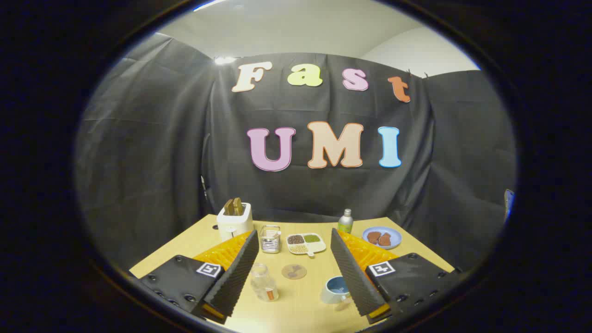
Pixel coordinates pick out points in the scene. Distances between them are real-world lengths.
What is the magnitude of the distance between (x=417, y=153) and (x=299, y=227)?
3.247ft

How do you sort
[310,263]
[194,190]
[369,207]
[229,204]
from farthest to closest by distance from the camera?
[369,207]
[194,190]
[229,204]
[310,263]

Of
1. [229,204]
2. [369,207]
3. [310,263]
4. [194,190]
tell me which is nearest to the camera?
[310,263]

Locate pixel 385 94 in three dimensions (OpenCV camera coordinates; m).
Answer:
(0.649, -0.680, 0.862)

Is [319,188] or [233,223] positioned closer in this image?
[233,223]

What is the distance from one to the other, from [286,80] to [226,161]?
74.7 cm

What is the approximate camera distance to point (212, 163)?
872 mm

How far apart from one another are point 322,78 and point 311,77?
0.266 ft

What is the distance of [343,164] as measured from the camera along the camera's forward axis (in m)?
0.896

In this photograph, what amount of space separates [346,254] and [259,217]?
922mm

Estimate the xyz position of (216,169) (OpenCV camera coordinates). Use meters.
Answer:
(-0.535, -0.025, 0.864)

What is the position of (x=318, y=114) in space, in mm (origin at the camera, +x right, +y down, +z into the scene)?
(114, -416, 872)

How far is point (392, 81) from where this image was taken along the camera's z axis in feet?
2.766

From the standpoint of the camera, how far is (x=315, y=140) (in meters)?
0.885

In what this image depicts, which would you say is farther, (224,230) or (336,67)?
(336,67)

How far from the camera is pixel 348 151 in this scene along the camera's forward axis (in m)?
0.890

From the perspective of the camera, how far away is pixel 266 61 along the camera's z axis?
0.845 meters

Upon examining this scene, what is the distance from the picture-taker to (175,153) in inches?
24.86

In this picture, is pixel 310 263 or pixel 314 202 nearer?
pixel 310 263

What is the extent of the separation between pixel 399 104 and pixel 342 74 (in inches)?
20.03

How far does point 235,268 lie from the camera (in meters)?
0.072

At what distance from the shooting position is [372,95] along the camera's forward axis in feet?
2.847

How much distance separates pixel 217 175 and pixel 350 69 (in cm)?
129.4
